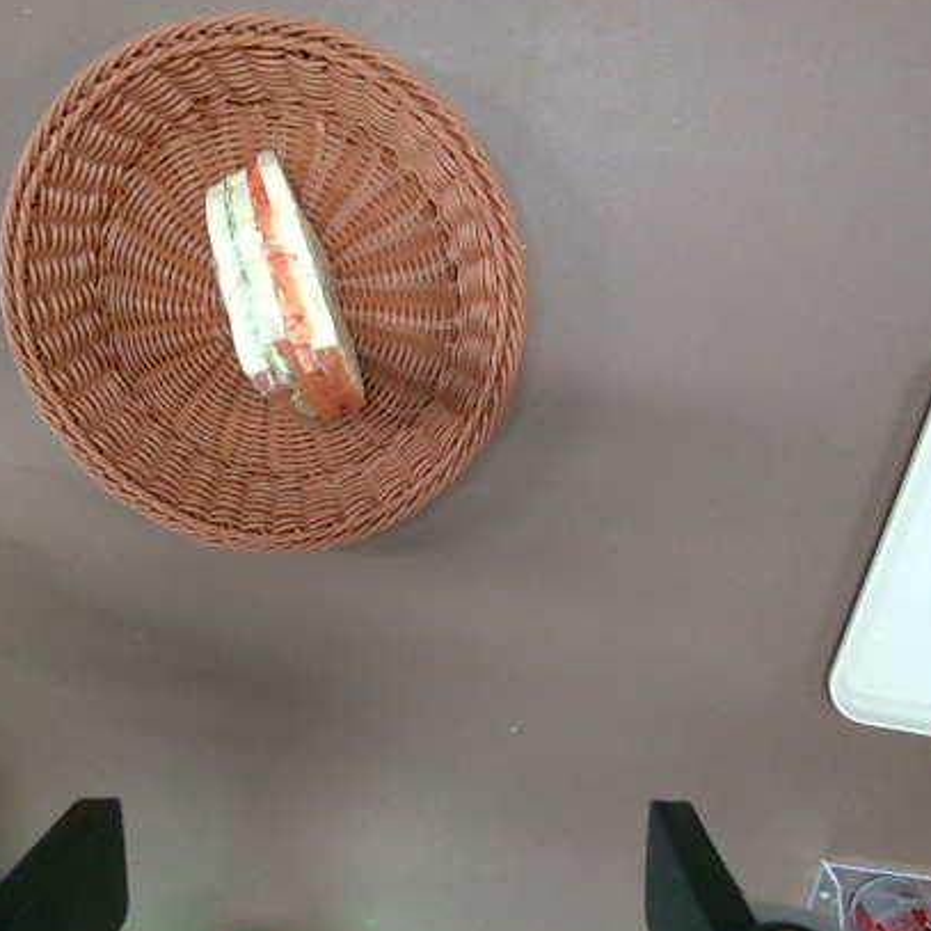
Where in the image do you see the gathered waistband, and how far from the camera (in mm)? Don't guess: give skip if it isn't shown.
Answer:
skip
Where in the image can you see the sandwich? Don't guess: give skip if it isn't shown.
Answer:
[284, 291]
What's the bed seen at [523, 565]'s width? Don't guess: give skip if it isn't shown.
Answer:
skip
